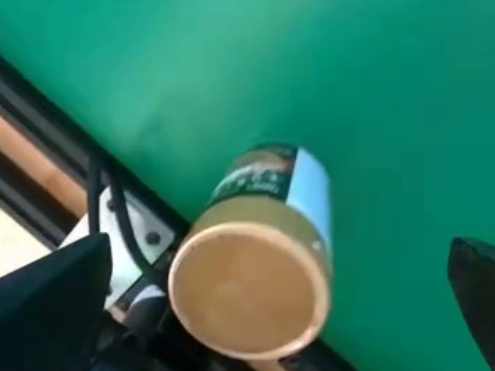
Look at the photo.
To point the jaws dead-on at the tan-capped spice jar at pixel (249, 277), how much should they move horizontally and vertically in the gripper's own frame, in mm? left 3 / down 30
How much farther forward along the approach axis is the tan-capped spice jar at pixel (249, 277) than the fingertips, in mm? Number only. 38
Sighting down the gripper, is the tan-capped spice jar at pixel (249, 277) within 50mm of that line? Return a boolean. true
